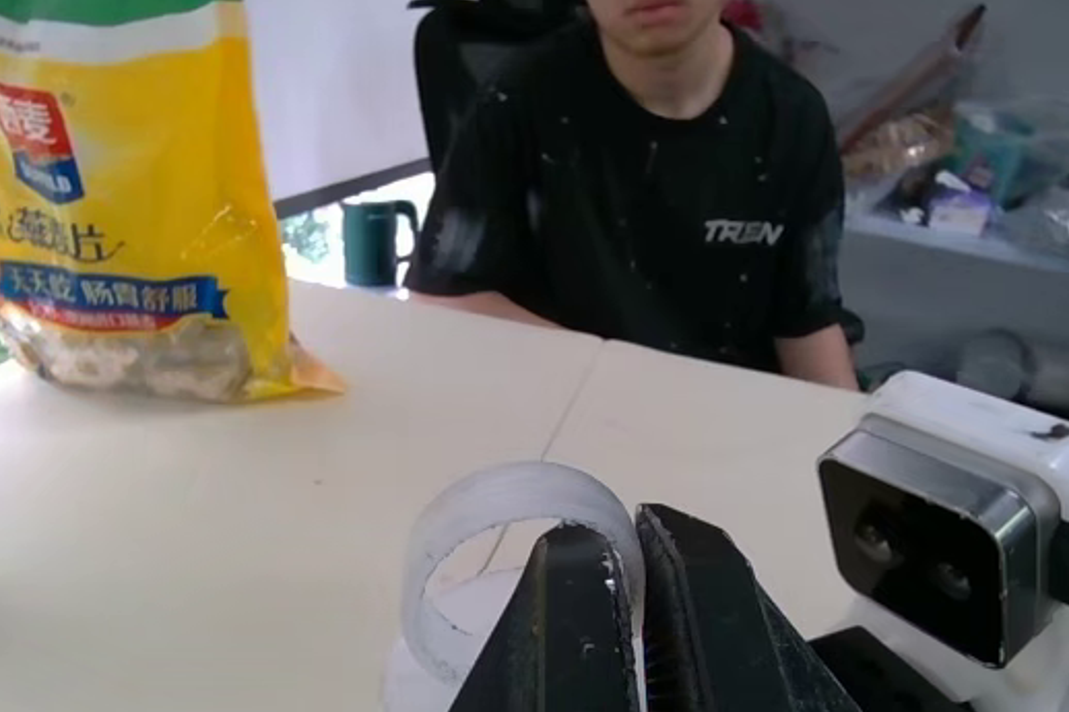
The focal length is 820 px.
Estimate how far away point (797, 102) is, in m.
0.882
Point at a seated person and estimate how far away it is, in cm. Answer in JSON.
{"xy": [675, 159], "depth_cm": 86.7}
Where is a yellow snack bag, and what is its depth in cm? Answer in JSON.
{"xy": [85, 180], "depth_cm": 40.5}
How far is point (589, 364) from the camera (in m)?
0.644
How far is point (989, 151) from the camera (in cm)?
136.5
